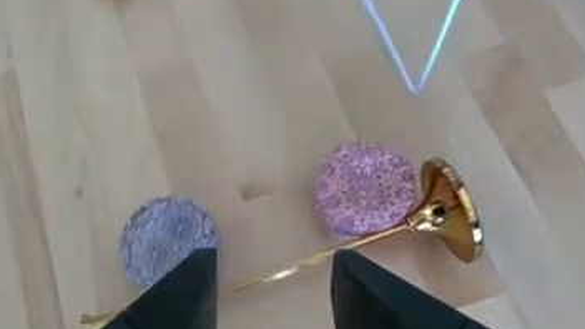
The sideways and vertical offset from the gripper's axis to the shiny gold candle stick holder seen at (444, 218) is 11.7cm right and 7.8cm down.
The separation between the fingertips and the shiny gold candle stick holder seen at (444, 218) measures 24.4cm.
